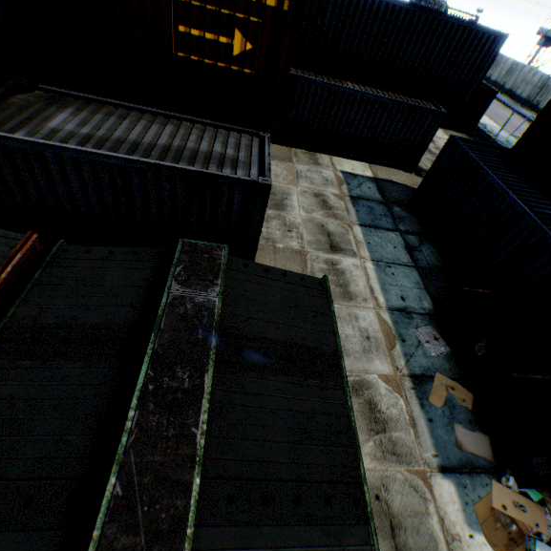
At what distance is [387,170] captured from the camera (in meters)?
15.4

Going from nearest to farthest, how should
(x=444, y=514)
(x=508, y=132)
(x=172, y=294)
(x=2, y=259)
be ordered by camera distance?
(x=172, y=294) → (x=2, y=259) → (x=444, y=514) → (x=508, y=132)

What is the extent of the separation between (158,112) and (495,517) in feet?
37.0

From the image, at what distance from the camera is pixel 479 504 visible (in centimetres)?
583

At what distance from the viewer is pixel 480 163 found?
32.9 ft

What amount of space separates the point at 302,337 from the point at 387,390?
16.0 feet

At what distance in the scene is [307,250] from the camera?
9.86 m

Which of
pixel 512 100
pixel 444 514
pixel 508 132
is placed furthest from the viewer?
pixel 512 100

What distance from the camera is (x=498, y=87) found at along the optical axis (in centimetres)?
4045

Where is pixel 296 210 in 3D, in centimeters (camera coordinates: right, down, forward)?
(80, -240, 1128)

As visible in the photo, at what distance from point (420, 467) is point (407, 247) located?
729 centimetres

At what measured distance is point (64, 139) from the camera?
610cm

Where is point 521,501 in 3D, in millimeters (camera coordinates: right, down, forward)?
(4907, 4501, 6017)

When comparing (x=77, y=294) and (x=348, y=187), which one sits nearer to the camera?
(x=77, y=294)

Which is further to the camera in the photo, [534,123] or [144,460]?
[534,123]

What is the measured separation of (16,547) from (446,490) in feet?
22.4

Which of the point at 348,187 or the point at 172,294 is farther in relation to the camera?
the point at 348,187

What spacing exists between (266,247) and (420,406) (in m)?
5.87

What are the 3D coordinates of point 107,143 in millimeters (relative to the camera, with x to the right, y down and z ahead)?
(-3428, -2695, 6297)

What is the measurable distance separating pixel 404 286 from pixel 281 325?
7587 mm

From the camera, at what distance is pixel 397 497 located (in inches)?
222

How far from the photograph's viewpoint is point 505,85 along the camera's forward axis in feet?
129

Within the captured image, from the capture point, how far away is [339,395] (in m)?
2.96
